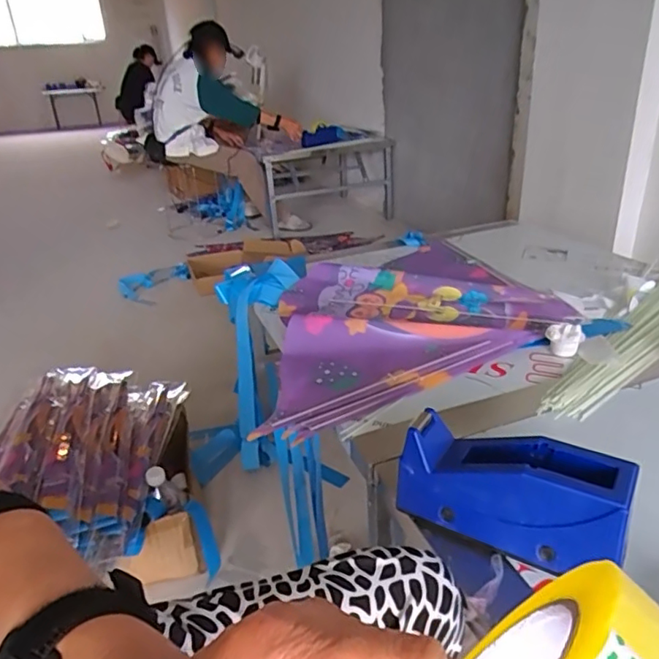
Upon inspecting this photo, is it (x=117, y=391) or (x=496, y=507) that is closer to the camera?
(x=496, y=507)

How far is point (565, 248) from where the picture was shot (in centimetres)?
121.1

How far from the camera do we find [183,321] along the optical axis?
7.579 feet

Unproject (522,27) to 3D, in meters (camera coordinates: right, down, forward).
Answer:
(0.656, -1.029, 1.879)

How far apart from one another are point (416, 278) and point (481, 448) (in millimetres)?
579

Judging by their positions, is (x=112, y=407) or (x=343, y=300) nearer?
(x=343, y=300)

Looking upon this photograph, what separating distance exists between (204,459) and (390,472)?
87.2 centimetres

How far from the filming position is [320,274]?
1.13m

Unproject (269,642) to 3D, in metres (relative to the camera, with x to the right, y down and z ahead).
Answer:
(-0.016, 0.082, 0.145)

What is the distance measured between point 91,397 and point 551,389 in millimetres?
873

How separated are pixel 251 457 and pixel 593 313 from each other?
79.2 cm

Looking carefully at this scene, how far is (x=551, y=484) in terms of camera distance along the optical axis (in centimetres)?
45.7

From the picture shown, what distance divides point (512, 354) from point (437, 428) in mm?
322

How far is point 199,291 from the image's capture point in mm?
2345

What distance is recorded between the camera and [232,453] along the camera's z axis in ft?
4.57

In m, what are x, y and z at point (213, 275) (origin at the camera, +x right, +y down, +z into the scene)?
(-0.508, -0.239, 2.421)

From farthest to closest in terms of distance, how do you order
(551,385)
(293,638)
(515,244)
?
(515,244), (551,385), (293,638)

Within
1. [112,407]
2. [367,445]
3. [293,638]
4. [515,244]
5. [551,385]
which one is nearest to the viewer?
[293,638]

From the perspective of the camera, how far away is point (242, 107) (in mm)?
2725

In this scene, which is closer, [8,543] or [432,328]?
[8,543]

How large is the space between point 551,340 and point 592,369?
0.08 m

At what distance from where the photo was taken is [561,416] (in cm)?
68.5

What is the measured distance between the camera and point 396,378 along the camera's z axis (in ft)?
2.54
